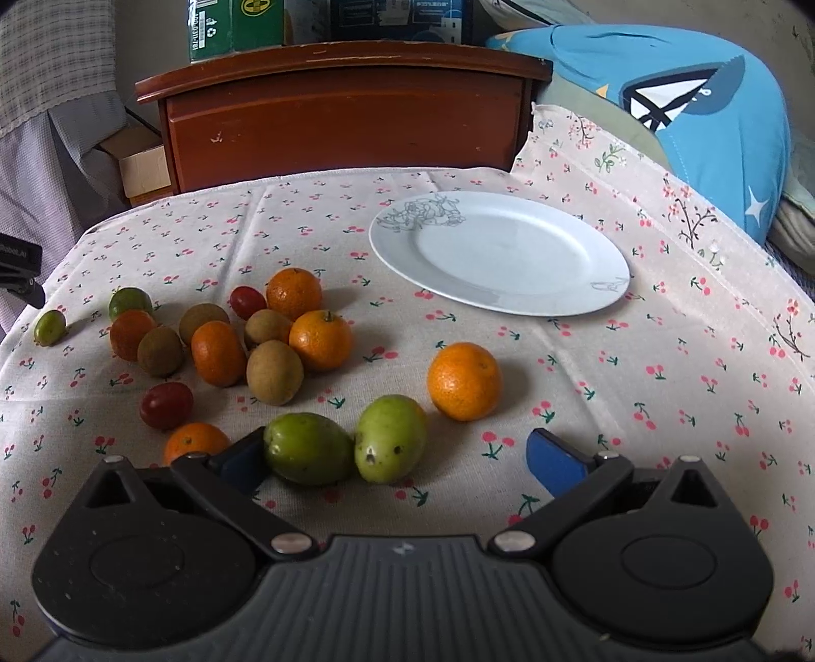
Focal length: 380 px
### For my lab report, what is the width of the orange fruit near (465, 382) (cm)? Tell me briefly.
3.3 cm wide.

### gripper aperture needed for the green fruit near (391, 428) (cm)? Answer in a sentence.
I'd say 2.7 cm.

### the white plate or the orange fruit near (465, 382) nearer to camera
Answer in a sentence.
The orange fruit is nearer.

